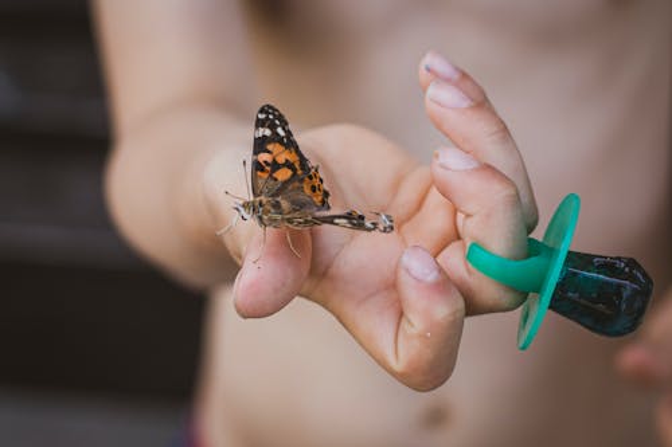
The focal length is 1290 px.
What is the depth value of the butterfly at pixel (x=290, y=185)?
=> The depth is 0.368 m.
